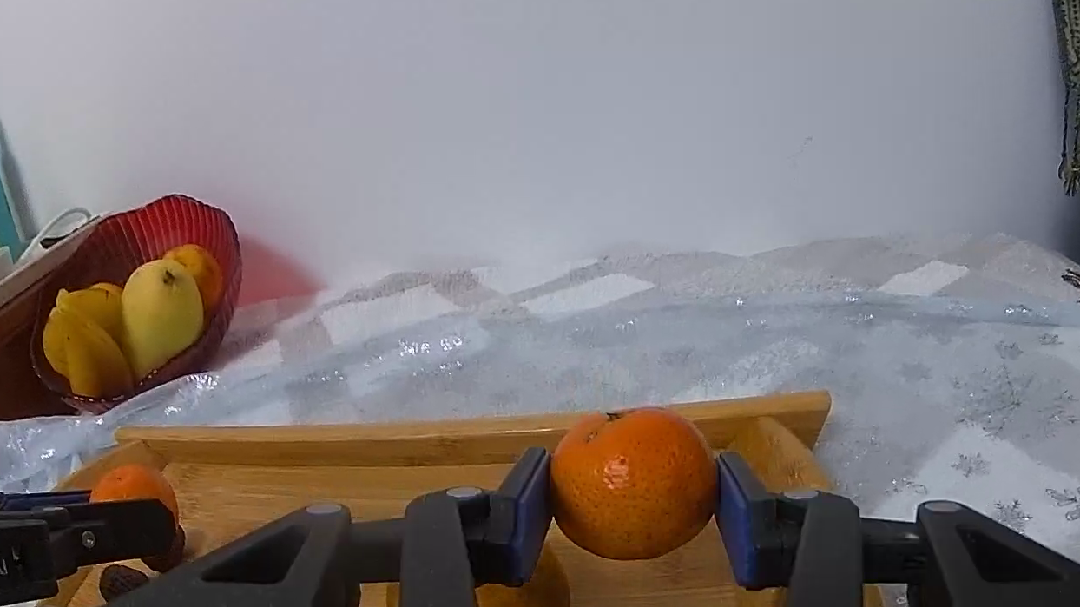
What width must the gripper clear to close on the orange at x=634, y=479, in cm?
3.2 centimetres
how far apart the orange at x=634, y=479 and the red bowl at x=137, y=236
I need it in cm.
61.0 centimetres
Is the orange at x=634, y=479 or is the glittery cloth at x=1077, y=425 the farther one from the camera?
the glittery cloth
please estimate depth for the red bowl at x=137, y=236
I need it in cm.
48.3 centimetres
